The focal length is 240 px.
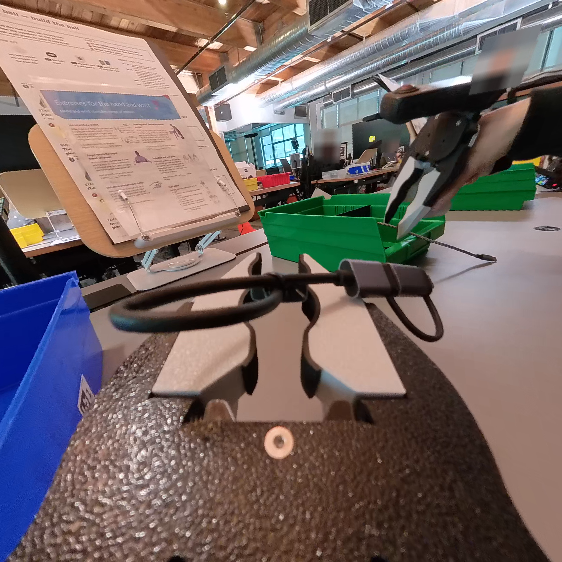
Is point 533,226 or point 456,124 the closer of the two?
point 456,124

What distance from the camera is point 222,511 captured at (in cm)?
4.1

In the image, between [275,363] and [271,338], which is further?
[271,338]

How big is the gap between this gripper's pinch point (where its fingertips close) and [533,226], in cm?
61.6

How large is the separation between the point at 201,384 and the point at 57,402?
0.14 metres

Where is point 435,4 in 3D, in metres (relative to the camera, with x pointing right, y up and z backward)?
(2.573, 4.598, -3.921)

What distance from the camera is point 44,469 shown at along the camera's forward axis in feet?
0.35

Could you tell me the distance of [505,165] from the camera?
31.3 cm

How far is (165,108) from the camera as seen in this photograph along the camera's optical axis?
49.2 cm

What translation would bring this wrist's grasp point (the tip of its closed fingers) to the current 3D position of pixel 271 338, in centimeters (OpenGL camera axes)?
(-1.1, -8.1, -12.2)

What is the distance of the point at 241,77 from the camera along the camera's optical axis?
453.7 centimetres

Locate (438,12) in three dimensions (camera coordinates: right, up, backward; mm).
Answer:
(2632, 4500, -3951)

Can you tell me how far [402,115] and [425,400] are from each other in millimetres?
305

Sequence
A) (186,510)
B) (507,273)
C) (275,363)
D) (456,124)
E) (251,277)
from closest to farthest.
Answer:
(186,510)
(251,277)
(275,363)
(456,124)
(507,273)

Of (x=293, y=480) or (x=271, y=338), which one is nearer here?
(x=293, y=480)

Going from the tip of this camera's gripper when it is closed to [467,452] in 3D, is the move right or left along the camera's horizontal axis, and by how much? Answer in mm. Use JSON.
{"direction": "right", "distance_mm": 41}

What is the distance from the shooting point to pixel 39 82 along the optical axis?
374 mm

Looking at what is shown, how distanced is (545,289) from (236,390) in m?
0.40

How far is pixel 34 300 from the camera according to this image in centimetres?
25.8

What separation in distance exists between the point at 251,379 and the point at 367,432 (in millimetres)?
36

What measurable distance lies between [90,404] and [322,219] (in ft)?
1.14

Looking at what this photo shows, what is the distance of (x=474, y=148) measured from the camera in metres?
0.29

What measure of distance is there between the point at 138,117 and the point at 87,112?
80 mm

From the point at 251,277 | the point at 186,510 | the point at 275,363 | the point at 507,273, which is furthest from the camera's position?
the point at 507,273

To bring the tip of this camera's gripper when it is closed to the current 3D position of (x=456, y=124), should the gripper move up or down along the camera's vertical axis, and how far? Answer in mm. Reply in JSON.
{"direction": "up", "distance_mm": 167}

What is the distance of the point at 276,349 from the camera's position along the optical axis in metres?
0.26

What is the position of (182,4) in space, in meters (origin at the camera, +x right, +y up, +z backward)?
(-1.493, 4.196, -3.575)
